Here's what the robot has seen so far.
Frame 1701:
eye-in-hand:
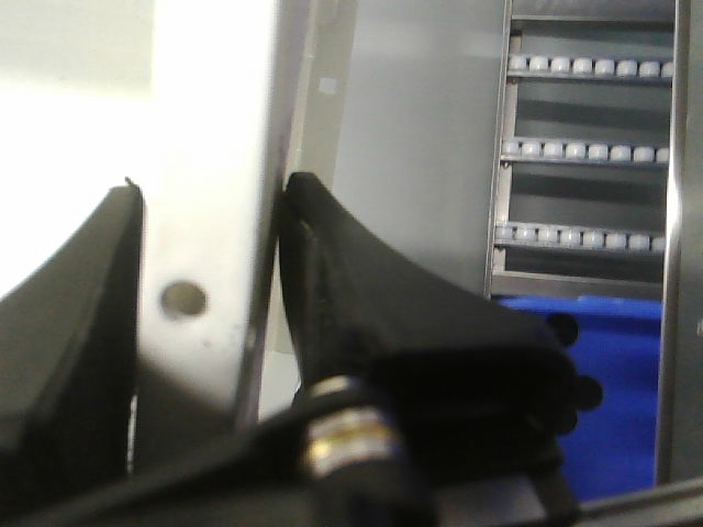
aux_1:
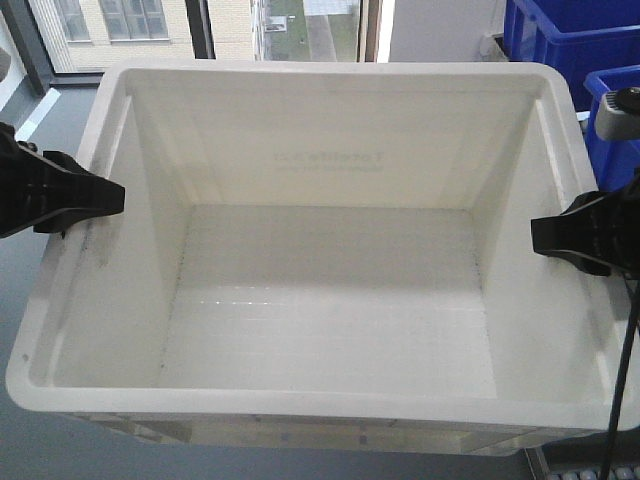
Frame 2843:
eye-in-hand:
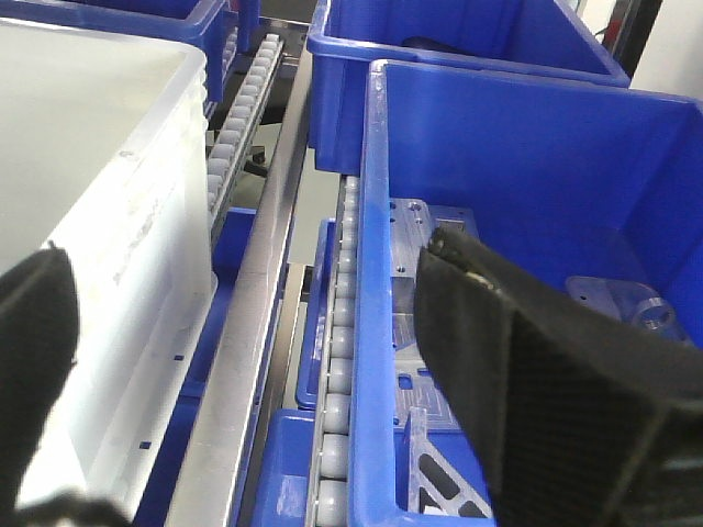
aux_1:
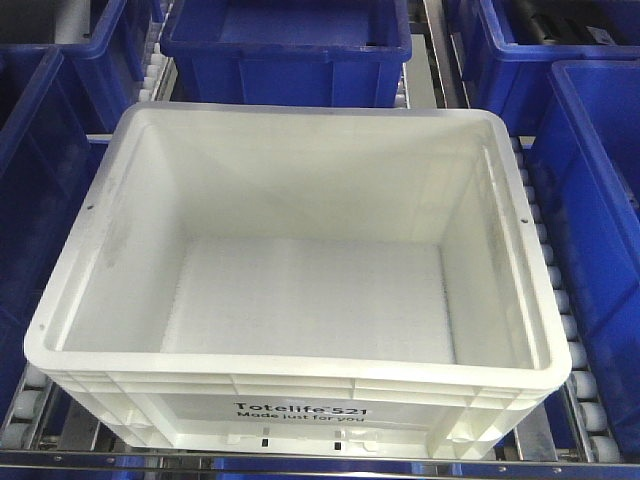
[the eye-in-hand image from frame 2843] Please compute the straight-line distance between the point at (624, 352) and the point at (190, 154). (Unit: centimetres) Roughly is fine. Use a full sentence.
The real-world distance between the point at (624, 352) and the point at (190, 154) is approximately 32 cm.
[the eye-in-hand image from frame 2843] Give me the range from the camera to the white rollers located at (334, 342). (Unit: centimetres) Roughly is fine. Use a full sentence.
The picture puts the white rollers located at (334, 342) at a depth of 39 cm.
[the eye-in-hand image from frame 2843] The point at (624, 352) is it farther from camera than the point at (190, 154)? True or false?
false
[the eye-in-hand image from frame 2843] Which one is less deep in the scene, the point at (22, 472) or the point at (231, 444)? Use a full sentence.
Comparing the point at (22, 472) and the point at (231, 444), the smaller distance from the camera belongs to the point at (22, 472).
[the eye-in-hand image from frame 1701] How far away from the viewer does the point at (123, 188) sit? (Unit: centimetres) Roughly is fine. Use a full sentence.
The camera depth at the point at (123, 188) is 11 cm.
